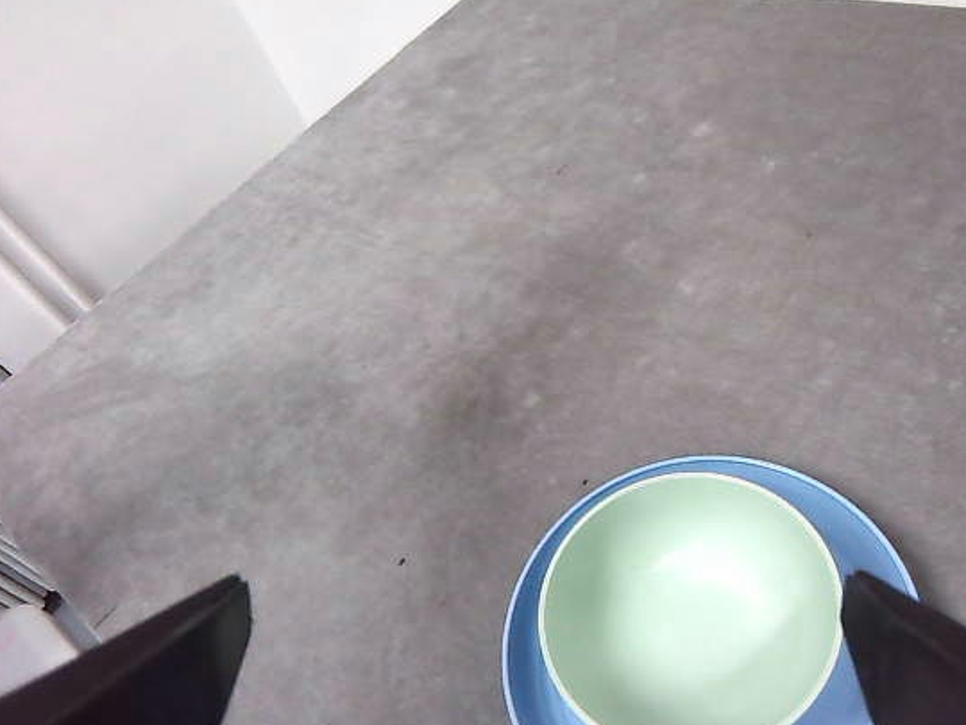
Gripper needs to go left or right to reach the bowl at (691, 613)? right
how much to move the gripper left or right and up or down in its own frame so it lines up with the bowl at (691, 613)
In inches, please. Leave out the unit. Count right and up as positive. 2.9, -6.9
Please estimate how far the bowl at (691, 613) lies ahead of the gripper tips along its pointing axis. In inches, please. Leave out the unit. 9.5
